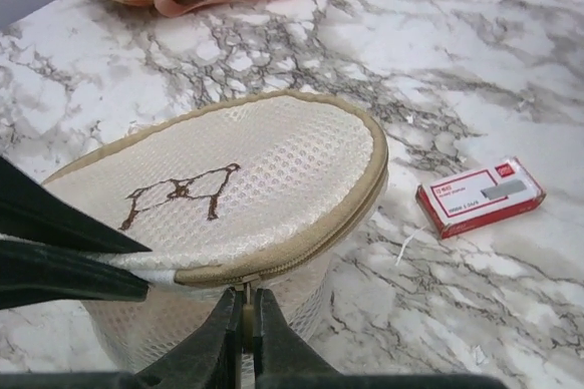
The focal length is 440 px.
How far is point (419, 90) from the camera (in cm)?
36.3
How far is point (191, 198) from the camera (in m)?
0.182
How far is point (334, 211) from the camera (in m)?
0.150
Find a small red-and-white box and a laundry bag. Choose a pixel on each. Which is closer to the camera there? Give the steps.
Small red-and-white box: pixel (480, 196), depth ≈ 28.4 cm
Laundry bag: pixel (240, 185), depth ≈ 17.8 cm
Depths: 17.8 < 28.4
Answer: laundry bag
